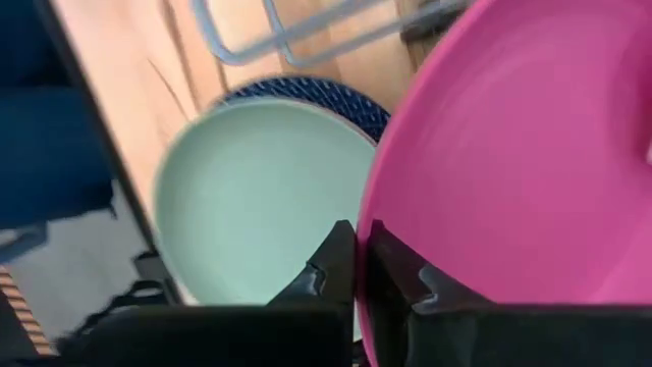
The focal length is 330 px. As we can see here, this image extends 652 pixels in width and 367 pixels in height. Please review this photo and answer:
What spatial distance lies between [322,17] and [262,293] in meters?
0.220

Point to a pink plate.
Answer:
[520,153]

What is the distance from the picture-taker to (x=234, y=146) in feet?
0.793

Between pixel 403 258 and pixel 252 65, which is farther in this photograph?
pixel 252 65

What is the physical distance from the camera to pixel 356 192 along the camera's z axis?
9.48 inches

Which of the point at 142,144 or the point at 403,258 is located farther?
the point at 142,144

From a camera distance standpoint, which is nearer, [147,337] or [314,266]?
[147,337]

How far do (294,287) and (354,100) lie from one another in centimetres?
19.5

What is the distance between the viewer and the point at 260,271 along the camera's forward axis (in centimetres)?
27.0

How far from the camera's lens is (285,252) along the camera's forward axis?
0.871 feet

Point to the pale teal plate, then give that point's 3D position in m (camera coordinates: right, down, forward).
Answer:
(259, 199), at (-0.051, 0.012, 0.259)

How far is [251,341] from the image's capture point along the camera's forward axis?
3.4 centimetres

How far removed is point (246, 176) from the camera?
9.95 inches

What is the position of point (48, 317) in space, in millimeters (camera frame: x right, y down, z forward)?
(-1247, 605, 1474)

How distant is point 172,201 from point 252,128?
3.23 inches

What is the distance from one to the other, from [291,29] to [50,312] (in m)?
1.846

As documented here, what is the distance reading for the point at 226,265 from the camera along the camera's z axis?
0.270 m

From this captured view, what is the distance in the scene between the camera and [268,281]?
270mm

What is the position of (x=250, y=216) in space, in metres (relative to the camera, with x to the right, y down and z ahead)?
(-0.060, 0.026, 0.263)
